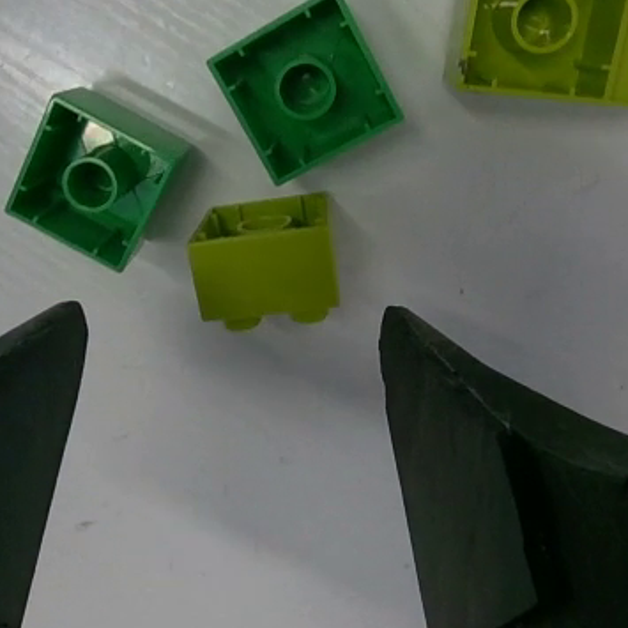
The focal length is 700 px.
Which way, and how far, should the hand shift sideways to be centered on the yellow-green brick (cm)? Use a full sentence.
The side offset from the fingertips to the yellow-green brick works out to 0.8 centimetres right.
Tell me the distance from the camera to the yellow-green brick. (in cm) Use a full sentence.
The yellow-green brick lies at roughly 15.3 centimetres from the camera.
